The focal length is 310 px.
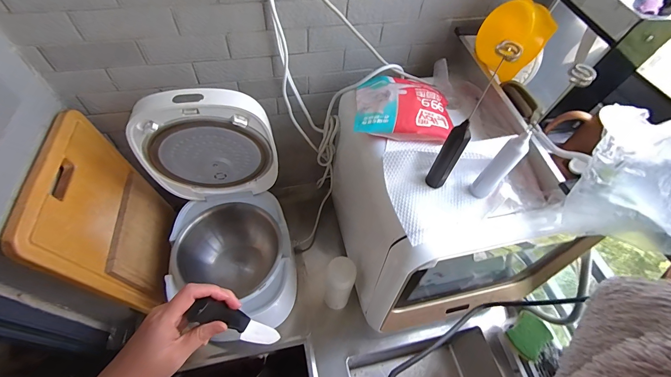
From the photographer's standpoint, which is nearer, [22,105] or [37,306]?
[22,105]

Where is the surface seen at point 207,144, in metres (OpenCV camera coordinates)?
(-0.244, -0.083, 0.583)

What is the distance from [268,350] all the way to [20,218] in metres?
0.541

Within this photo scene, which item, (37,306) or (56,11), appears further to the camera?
(37,306)

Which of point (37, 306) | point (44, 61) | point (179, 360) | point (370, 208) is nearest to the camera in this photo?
point (179, 360)

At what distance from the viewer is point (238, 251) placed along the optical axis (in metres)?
0.787

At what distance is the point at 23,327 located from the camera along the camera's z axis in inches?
23.30

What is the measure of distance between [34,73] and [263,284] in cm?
54.6

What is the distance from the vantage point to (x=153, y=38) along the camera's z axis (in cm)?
53.3

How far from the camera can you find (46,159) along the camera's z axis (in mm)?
501

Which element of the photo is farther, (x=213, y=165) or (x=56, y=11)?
(x=213, y=165)

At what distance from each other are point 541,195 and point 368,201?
44.8 cm

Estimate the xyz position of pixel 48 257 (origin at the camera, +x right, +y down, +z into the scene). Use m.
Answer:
(-0.440, 0.106, 0.469)

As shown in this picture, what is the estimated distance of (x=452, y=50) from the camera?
2.171 feet

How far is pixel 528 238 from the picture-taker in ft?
1.502

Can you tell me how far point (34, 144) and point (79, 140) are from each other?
7.6cm

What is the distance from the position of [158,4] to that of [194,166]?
285 millimetres

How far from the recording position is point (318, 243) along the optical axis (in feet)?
3.049

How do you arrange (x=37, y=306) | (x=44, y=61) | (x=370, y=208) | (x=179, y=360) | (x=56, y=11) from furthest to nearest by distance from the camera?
(x=370, y=208)
(x=37, y=306)
(x=44, y=61)
(x=56, y=11)
(x=179, y=360)

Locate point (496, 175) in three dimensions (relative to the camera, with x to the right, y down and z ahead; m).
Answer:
(0.230, -0.018, 0.439)

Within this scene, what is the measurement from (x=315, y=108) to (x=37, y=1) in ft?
1.602

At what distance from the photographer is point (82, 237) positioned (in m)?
0.536

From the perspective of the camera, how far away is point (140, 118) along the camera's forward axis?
500 mm
